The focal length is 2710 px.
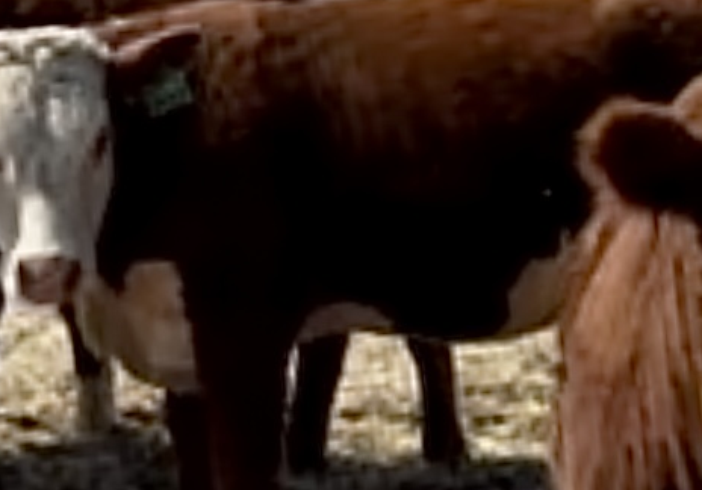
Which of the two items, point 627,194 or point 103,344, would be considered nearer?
point 627,194

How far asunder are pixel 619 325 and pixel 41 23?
3113 mm

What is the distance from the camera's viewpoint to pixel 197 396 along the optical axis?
21.1 ft

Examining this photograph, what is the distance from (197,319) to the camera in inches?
237

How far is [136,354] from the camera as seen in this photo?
6.26 meters

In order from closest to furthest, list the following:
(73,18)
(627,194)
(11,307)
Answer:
(627,194) < (11,307) < (73,18)

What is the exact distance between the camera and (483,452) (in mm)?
7717

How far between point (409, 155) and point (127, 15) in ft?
3.75

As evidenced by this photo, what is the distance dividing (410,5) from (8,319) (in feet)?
10.3

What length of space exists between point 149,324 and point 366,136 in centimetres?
66

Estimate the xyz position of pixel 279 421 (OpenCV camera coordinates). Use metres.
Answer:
(-0.16, 0.40, 6.13)

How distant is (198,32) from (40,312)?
73 cm

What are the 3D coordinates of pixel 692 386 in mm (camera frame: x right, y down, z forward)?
(484, 201, 3858)

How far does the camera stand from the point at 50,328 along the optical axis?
9.03 m

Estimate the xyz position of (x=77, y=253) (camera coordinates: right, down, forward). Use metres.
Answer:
(-0.57, 0.02, 5.67)

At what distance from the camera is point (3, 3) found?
6930mm

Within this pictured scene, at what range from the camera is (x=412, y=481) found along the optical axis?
24.4ft

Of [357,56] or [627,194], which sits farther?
[357,56]

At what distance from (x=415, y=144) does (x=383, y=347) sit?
272cm

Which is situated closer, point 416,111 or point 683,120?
point 683,120

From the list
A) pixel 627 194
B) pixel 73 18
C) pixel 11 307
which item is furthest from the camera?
pixel 73 18

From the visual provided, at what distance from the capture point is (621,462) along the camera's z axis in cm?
410

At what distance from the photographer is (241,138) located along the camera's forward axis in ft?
19.8
